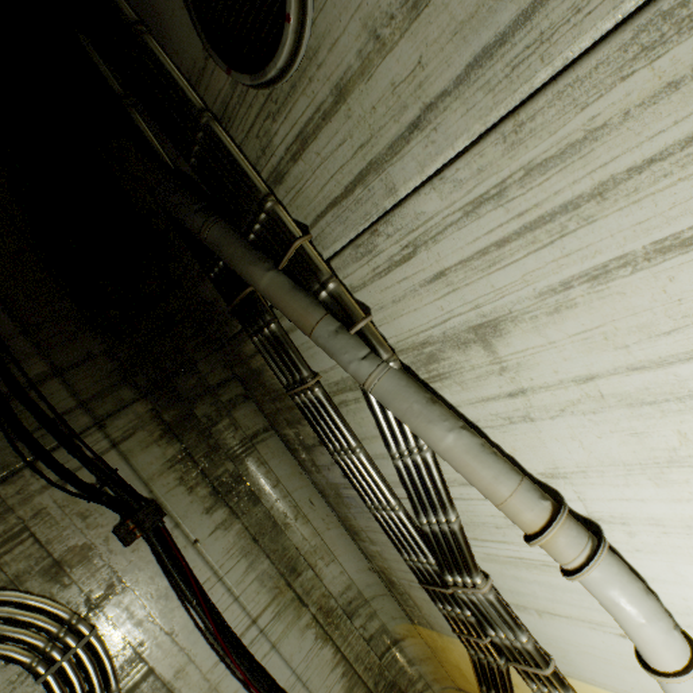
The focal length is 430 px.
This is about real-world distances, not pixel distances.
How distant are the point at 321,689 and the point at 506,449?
12.4 ft

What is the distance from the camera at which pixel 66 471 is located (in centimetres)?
379

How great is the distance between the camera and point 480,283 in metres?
2.07

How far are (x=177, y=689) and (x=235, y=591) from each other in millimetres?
853

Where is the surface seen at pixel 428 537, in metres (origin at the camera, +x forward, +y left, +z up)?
(3.30, -0.65, -1.50)

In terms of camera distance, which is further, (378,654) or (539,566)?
(378,654)

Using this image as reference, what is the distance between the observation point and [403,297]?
2442 mm

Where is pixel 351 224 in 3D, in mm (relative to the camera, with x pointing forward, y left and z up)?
(2436, -35, 676)

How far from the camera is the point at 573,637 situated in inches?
117

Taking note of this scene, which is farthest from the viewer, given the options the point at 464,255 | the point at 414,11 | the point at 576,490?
the point at 576,490

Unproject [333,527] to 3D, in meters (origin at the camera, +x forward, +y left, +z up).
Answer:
(4.74, 0.13, -2.02)

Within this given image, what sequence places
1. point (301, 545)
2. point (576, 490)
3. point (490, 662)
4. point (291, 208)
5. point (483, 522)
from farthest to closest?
point (301, 545), point (490, 662), point (483, 522), point (291, 208), point (576, 490)

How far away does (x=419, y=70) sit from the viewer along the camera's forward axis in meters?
1.78

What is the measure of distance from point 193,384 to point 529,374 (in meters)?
3.51

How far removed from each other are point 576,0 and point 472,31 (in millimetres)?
359

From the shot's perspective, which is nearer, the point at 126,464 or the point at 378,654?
the point at 126,464

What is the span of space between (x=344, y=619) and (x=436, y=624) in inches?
41.7

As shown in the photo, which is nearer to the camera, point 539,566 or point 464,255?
point 464,255

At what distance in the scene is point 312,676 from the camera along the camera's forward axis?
4448 millimetres

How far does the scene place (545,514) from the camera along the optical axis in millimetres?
2261

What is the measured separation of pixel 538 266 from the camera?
184 cm

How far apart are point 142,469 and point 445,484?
288cm

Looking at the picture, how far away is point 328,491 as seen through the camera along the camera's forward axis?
4.43 metres
